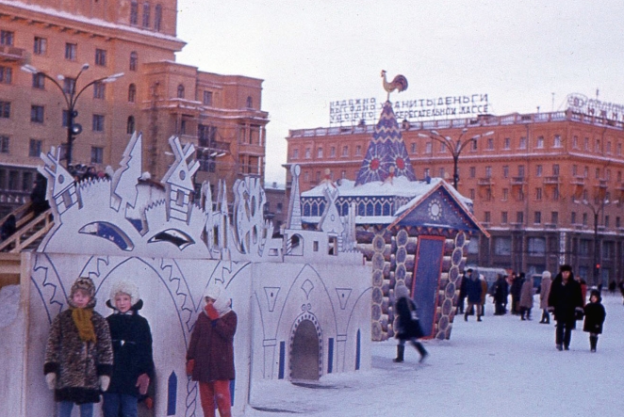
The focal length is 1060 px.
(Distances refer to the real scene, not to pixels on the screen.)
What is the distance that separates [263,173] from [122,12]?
1606 cm

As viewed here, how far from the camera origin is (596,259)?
77.5m

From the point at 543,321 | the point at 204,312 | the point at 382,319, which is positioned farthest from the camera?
the point at 543,321

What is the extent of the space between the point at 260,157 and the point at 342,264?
55778mm

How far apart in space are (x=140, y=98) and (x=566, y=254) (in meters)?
33.4

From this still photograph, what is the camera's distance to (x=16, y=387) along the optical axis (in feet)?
28.8

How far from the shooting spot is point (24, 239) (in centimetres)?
2229

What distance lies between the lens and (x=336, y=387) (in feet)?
47.2

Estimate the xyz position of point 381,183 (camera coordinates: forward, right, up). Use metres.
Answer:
(23.39, 1.53, 0.56)

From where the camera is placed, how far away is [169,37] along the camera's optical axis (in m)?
64.9

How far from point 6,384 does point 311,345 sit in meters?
7.03

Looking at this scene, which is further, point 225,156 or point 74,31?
point 225,156

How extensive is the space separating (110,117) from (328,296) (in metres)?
47.8

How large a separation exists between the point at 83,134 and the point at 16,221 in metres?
36.8

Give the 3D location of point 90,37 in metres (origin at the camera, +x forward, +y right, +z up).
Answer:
(60.09, -12.65, 9.78)

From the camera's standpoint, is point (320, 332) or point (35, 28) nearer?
point (320, 332)

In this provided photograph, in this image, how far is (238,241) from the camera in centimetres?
1408

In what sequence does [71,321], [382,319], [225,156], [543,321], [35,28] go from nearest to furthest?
[71,321], [382,319], [543,321], [35,28], [225,156]

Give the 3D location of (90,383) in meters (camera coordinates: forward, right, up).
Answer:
(8.55, -1.80, -1.42)

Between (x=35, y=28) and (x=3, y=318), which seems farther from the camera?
(x=35, y=28)

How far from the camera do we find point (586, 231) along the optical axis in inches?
3150

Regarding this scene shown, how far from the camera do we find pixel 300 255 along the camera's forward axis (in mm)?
15596

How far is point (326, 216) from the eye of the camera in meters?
17.5
